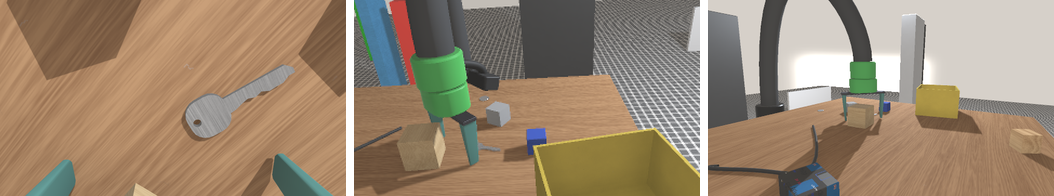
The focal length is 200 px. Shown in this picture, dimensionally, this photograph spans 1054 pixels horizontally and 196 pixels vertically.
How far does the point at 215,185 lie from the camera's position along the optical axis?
0.372ft

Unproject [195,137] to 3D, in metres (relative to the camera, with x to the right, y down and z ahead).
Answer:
(0.012, 0.020, 0.104)

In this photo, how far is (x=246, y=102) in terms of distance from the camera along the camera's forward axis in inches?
3.88

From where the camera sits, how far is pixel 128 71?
0.092 m

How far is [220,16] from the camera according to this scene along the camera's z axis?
0.086 meters

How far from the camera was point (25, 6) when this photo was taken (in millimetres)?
83

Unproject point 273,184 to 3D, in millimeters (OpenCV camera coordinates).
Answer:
(57, 49, 114)

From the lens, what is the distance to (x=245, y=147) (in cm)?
10.6

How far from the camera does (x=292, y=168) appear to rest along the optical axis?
9.1cm

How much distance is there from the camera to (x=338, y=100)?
100mm

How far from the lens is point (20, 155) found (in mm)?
104
